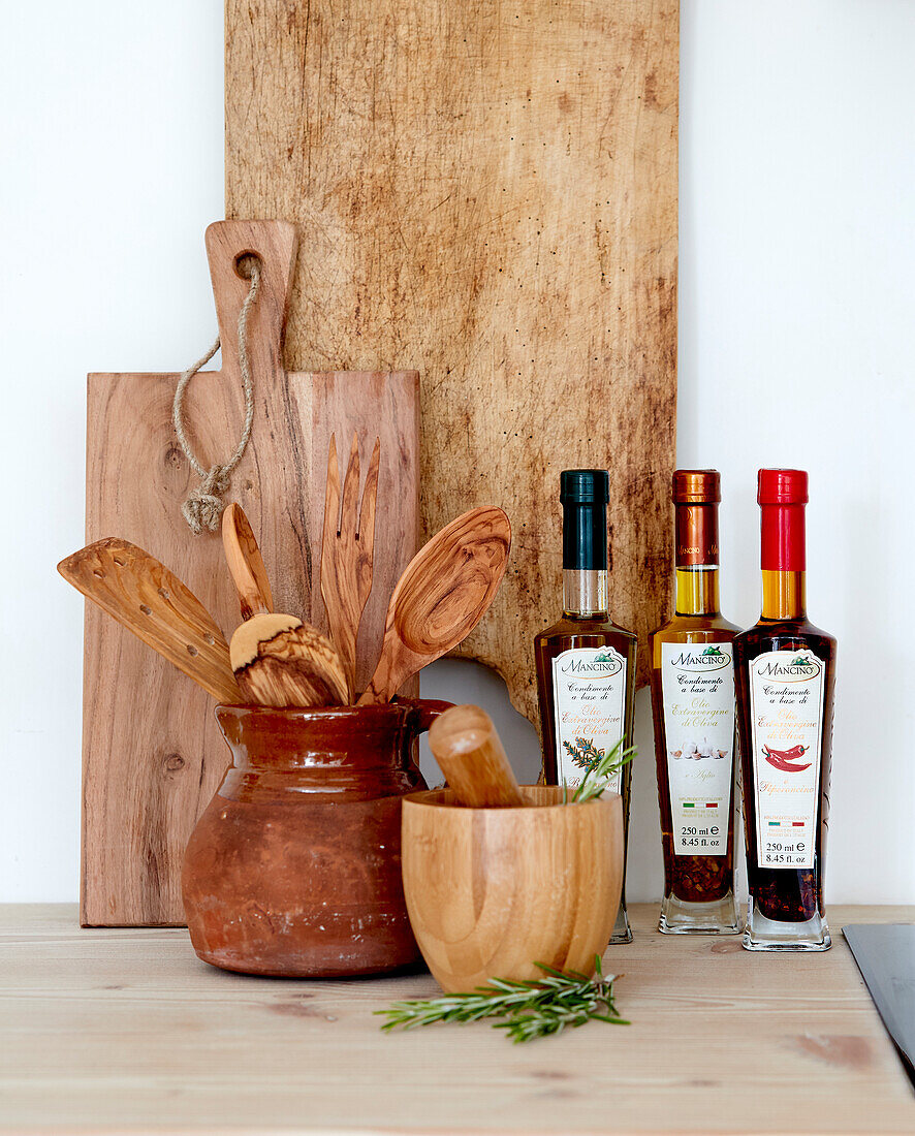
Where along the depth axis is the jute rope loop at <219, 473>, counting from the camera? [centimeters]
100.9
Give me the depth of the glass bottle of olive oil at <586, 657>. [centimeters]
94.8
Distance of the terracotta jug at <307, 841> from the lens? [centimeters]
86.1
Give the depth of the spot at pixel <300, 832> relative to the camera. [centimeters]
86.3
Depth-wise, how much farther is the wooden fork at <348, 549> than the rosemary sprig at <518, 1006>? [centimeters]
15.9
